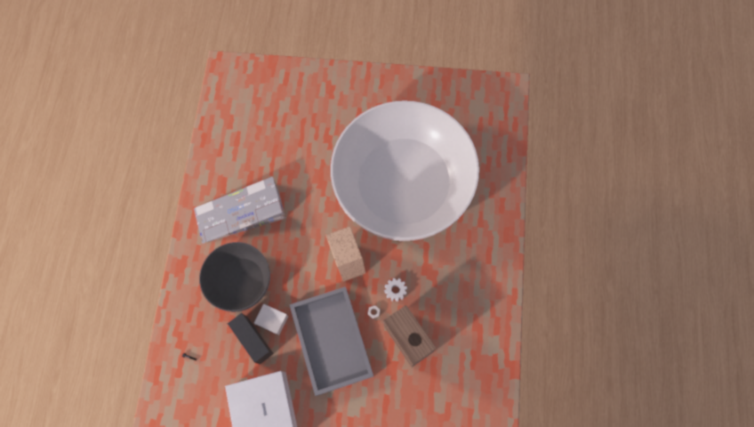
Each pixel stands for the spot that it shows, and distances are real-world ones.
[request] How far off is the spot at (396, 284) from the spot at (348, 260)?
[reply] approximately 11.2 cm
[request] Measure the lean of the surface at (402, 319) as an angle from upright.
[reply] approximately 90 deg
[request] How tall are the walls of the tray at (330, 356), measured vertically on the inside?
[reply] approximately 1.2 cm
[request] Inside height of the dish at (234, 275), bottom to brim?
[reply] approximately 3.7 cm
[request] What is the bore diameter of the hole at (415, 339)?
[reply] approximately 1.9 cm
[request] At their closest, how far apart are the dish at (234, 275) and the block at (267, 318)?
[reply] approximately 0.7 cm
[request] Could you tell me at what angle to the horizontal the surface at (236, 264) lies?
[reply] approximately 1 deg
